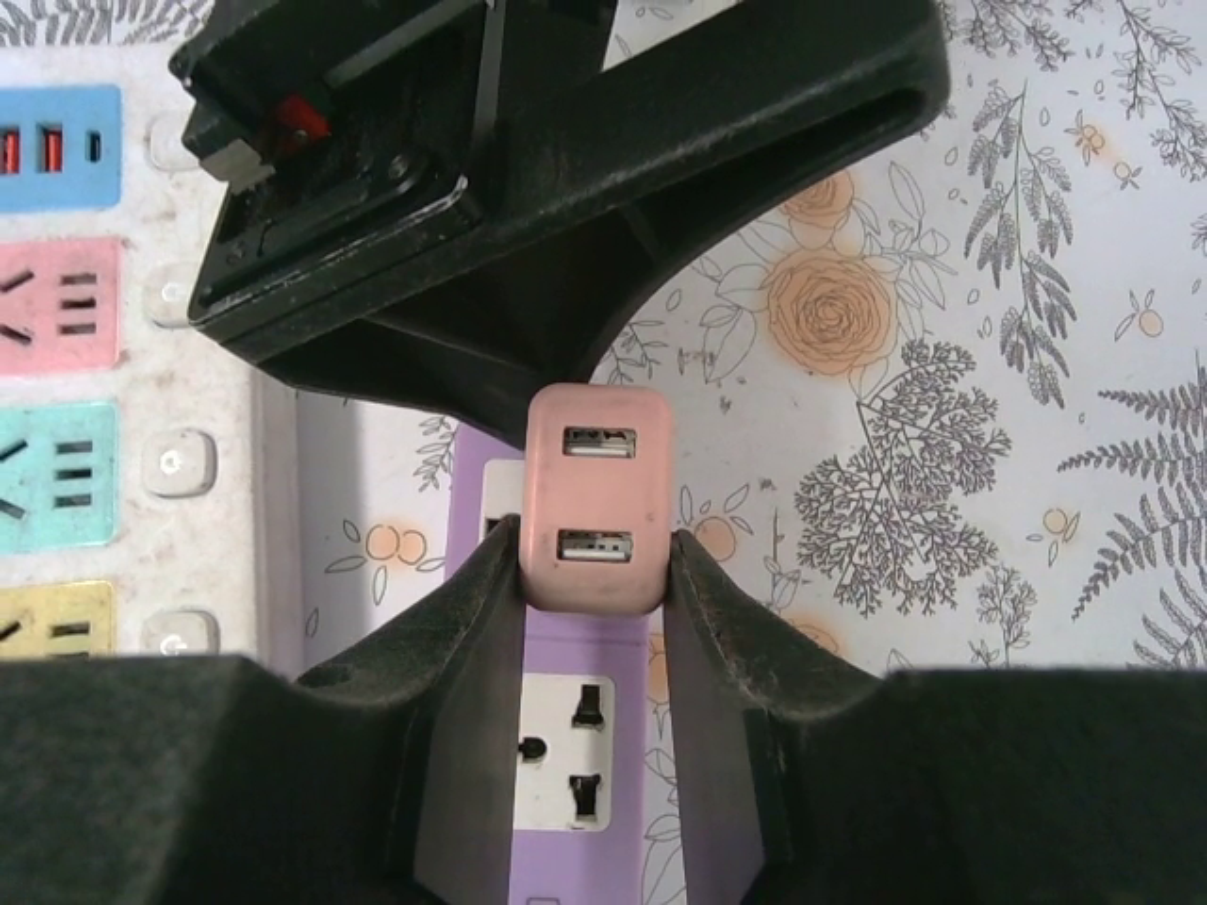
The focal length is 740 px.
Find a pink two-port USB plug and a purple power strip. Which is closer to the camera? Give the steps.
Pink two-port USB plug: at (595, 494), depth ≈ 12.6 cm
Purple power strip: at (578, 653), depth ≈ 17.0 cm
Depths: 12.6 < 17.0
Closer: pink two-port USB plug
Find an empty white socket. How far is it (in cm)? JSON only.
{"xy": [566, 755], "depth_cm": 16.7}
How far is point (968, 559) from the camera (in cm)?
21.4
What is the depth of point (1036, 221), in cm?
23.6
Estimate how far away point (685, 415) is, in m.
0.216
